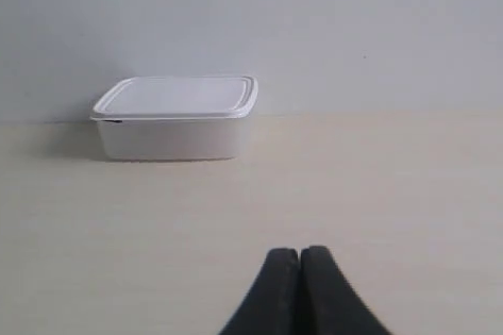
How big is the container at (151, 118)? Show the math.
Actual size ~ 17.7 cm
Opposite edges: (93, 119), (248, 117)
Size in pixels = sqrt((248 - 93)**2 + (119 - 117)**2) = 155 px
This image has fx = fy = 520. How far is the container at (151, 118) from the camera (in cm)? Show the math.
Depth = focal length * actual size / size in pixels = 520 * 17.7 / 155 = 59.4 cm
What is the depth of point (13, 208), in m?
0.541
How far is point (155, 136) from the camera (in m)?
0.602
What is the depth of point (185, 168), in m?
0.603
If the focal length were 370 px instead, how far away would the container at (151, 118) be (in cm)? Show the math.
Depth = focal length * actual size / size in pixels = 370 * 17.7 / 155 = 42.3 cm
